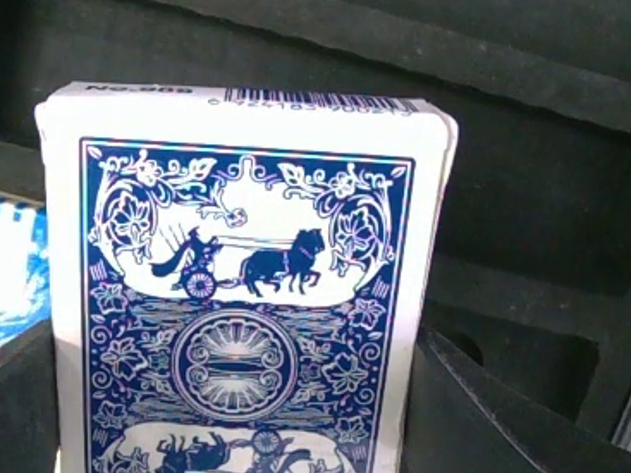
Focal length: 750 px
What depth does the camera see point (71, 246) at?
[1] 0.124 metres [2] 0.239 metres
[1]
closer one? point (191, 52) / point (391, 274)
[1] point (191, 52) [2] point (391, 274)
[2]
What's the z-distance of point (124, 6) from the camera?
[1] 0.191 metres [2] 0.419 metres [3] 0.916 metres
[1]
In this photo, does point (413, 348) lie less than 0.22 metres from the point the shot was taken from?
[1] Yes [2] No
[1]
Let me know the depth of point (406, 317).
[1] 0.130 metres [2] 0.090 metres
[1]
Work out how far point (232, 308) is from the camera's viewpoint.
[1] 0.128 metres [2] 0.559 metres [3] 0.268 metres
[1]
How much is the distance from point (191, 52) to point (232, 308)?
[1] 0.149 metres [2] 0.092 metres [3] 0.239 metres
[2]
